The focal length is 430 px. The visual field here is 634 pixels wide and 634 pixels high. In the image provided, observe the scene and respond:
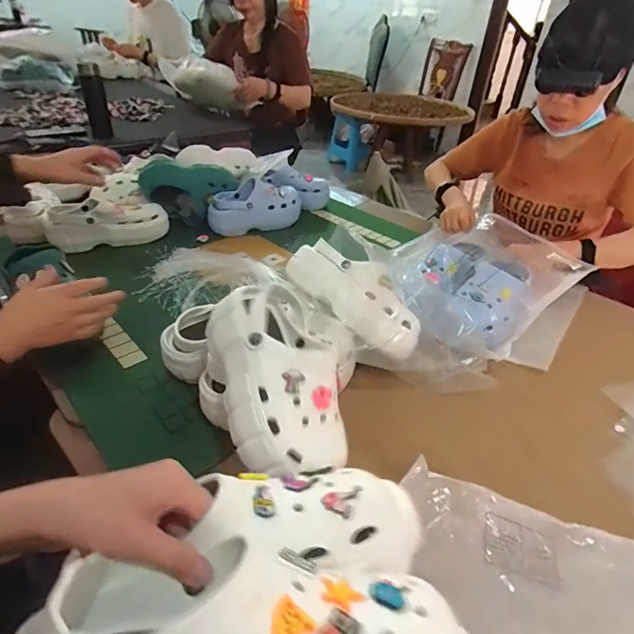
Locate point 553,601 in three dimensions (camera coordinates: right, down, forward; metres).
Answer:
(0.236, 0.284, 0.432)

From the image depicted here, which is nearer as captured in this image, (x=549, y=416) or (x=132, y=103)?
(x=549, y=416)

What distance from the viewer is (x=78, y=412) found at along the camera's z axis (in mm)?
613

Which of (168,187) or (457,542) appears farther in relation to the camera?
(168,187)

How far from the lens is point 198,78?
151.7 cm

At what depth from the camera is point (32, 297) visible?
0.56 m

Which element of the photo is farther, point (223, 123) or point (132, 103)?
point (223, 123)

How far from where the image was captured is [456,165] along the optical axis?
112.3 centimetres

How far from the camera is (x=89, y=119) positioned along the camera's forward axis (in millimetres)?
1461

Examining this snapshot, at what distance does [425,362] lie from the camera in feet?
2.17

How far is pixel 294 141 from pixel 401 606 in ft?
6.81

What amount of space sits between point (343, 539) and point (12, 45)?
2.26 meters

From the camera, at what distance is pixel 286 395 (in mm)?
471

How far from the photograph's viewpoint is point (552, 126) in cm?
88.4

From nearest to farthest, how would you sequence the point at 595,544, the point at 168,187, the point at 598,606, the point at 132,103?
1. the point at 598,606
2. the point at 595,544
3. the point at 168,187
4. the point at 132,103

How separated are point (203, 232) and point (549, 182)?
2.624 ft

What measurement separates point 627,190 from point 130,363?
997 millimetres

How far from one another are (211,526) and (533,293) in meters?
0.68

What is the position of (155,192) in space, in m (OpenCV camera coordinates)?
(-0.378, -0.290, 1.009)

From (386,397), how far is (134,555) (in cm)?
43.7

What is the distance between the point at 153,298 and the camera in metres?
0.82

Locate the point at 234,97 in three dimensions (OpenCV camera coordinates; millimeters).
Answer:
(-308, -822, 1617)

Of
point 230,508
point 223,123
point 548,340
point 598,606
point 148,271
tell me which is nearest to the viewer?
point 230,508
